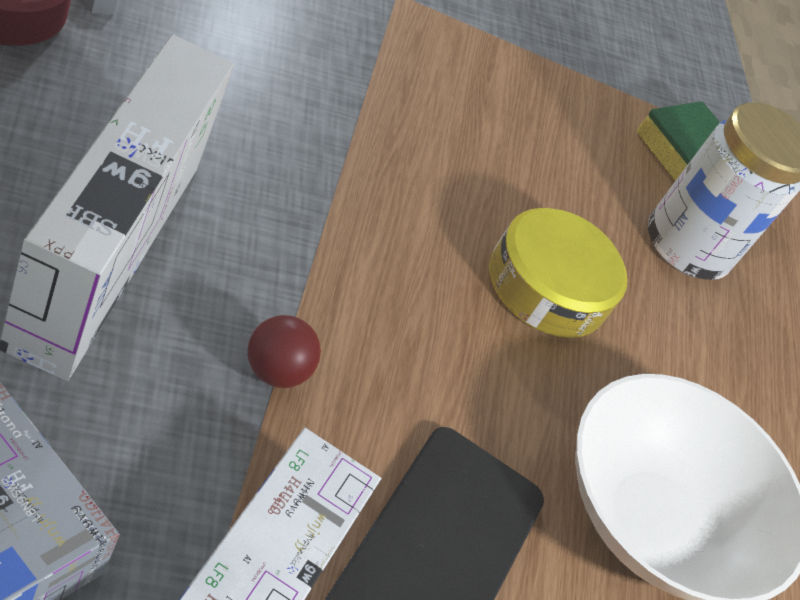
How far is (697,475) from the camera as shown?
778 mm

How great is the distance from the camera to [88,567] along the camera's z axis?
1.921 feet

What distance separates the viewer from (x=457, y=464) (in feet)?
2.347

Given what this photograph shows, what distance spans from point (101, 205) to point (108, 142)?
0.044 meters

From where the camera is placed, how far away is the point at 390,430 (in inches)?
28.50

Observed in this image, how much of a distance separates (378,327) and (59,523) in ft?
0.831

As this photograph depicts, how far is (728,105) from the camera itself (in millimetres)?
1061

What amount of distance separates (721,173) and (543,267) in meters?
0.141

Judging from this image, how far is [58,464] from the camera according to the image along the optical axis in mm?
591

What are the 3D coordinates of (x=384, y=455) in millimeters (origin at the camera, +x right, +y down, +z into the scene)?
(-9, 86, 712)

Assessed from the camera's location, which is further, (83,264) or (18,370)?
(18,370)

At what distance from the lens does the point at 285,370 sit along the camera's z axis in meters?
0.688

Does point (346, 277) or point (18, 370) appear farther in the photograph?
point (346, 277)

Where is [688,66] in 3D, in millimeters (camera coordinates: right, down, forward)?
(240, -194, 1076)

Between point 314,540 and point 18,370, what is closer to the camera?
point 314,540

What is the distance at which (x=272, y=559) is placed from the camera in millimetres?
603

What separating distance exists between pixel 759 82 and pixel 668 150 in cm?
143.2
